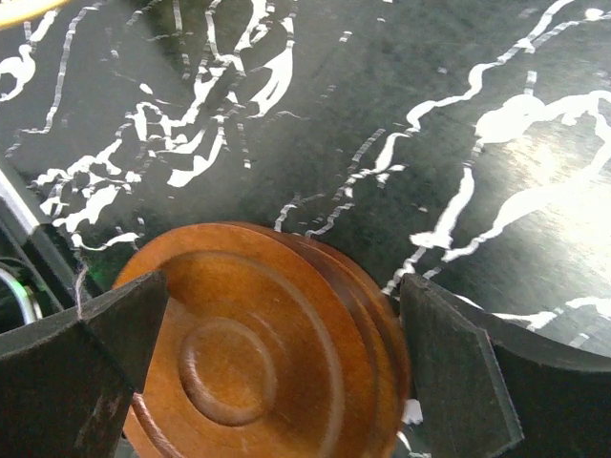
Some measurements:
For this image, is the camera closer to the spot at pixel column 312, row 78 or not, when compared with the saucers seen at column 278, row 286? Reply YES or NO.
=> NO.
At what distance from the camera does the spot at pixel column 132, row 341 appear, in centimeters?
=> The estimated depth of the spot at pixel column 132, row 341 from the camera is 11.7 centimeters.
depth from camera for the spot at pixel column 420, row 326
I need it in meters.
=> The range from the camera to the spot at pixel column 420, row 326 is 0.124 meters.
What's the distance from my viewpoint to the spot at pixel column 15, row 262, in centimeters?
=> From the viewpoint of this photo, the spot at pixel column 15, row 262 is 22.4 centimeters away.
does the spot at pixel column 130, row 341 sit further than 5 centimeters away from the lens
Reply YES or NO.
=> YES.
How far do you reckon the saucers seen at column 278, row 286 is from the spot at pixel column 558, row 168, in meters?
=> The segment joining the saucers seen at column 278, row 286 and the spot at pixel column 558, row 168 has a length of 0.099 meters.
